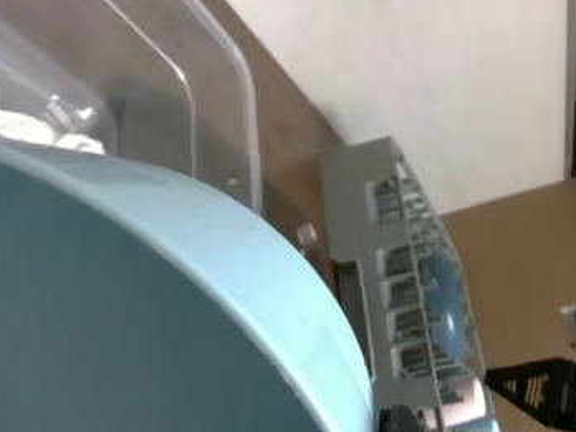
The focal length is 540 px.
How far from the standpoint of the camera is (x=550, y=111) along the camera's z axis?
85.6 cm

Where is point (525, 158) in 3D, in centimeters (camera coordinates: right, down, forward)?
(46.2, -11.4, 99.8)

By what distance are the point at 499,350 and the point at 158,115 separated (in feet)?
3.191

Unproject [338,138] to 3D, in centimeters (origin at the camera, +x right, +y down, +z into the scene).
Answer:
(8.2, -12.1, 84.6)

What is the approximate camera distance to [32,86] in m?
0.304

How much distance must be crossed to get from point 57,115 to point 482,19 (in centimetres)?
52.6

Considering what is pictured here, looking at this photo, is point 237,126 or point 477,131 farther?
point 477,131

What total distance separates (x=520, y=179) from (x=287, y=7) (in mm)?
701

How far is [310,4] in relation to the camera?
0.601 meters

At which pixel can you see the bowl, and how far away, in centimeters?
(85, 340), 12.5 centimeters

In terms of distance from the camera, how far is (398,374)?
57.2cm

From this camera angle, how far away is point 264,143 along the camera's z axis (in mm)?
576

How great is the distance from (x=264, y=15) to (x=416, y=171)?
0.489 metres

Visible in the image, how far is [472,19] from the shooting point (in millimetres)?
643

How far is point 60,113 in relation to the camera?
31.5cm

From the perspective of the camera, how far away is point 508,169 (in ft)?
3.395

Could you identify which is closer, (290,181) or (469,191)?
(290,181)

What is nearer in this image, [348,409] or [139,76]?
[348,409]
